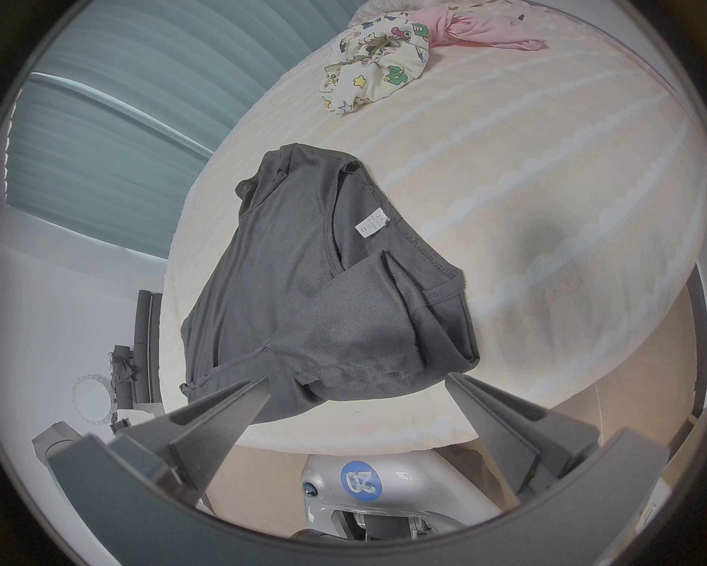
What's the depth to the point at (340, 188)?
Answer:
Close to 22.0 centimetres.
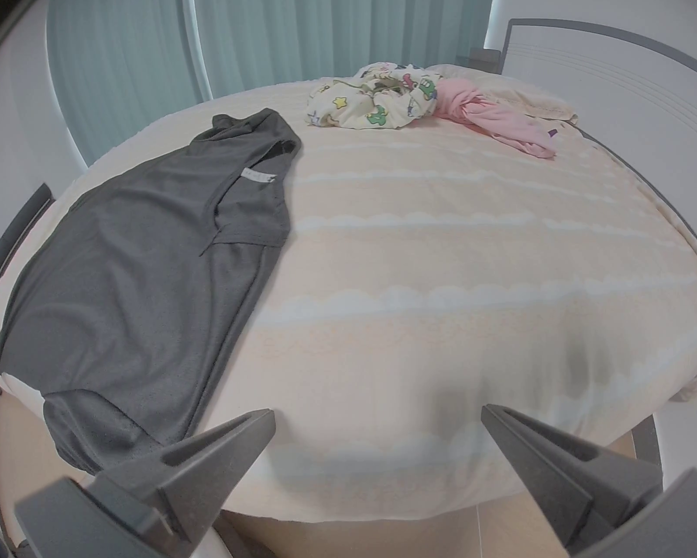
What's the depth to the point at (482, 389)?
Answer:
Close to 9.1 centimetres.
